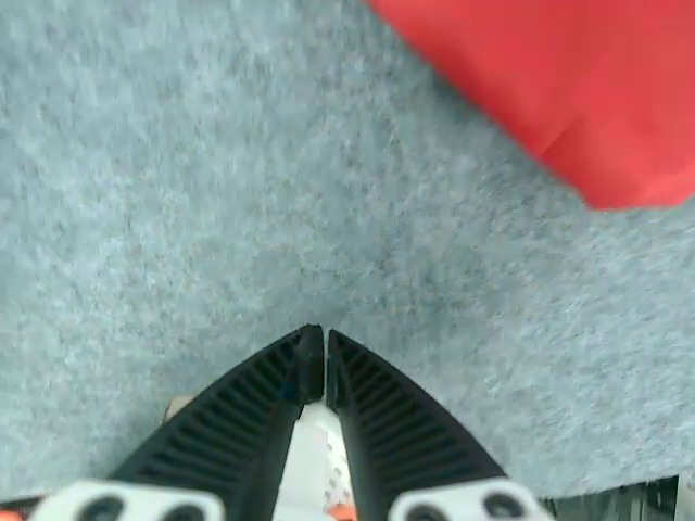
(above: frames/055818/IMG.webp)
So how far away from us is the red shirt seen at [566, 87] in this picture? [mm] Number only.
159
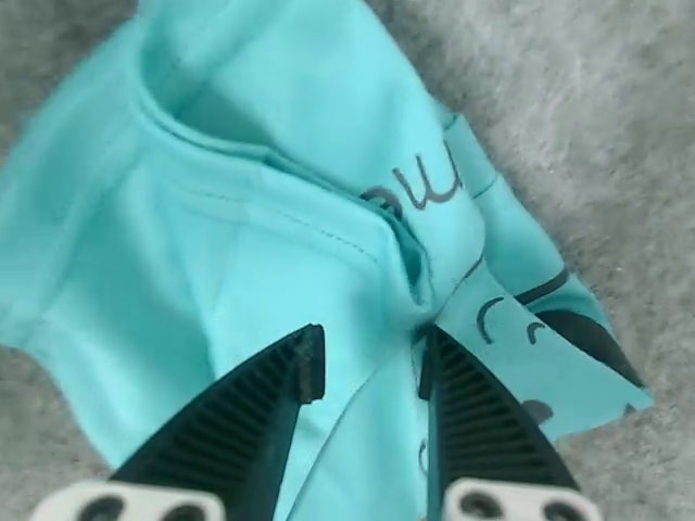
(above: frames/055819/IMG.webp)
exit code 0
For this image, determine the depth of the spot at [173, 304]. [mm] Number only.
145
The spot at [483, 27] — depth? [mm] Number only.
133
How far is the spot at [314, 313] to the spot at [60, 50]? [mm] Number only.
99
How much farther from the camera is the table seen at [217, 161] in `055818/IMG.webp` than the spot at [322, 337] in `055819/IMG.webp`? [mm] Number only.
75
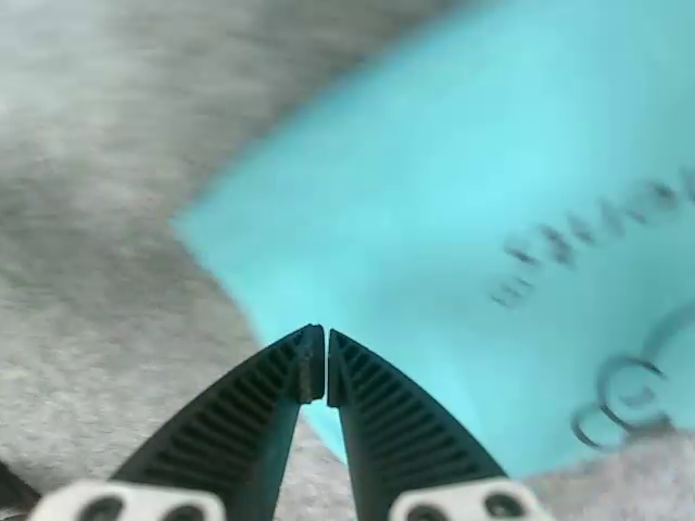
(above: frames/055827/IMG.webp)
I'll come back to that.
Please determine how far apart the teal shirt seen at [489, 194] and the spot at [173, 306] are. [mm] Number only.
119
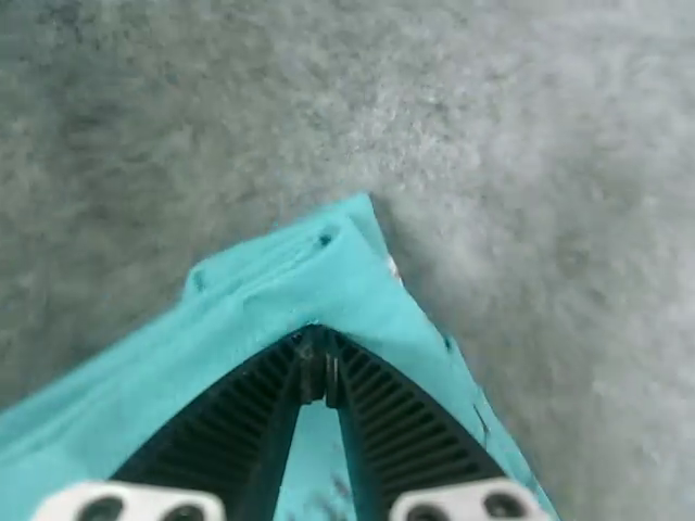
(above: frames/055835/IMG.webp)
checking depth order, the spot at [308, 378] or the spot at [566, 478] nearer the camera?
spot at [308, 378]
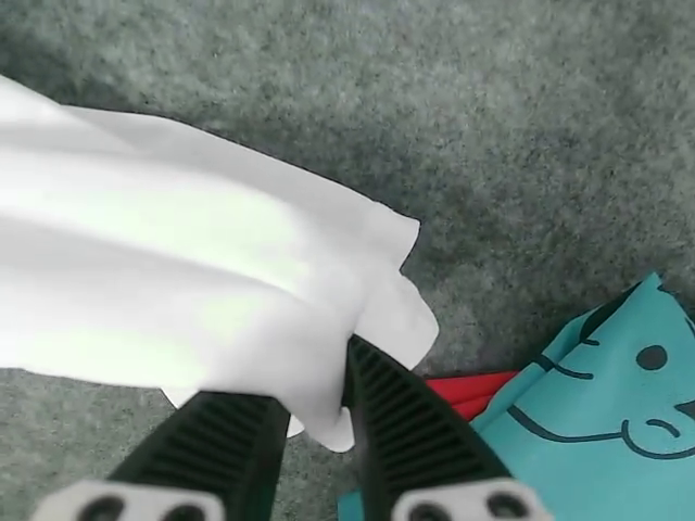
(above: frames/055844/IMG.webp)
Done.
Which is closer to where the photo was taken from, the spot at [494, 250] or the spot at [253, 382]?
spot at [253, 382]
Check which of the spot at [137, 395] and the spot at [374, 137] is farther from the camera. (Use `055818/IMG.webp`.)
spot at [137, 395]
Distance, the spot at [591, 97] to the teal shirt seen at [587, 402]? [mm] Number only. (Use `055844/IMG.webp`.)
115
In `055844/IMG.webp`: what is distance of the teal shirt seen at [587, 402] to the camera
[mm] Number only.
177
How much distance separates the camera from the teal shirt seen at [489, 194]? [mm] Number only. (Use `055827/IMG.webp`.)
156
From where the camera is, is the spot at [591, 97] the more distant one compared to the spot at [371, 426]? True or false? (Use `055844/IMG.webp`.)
true
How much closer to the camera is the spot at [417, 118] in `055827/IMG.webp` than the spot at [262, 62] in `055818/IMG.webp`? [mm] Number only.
42
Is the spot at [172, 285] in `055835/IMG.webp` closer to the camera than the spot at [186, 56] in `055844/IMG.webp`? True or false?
true
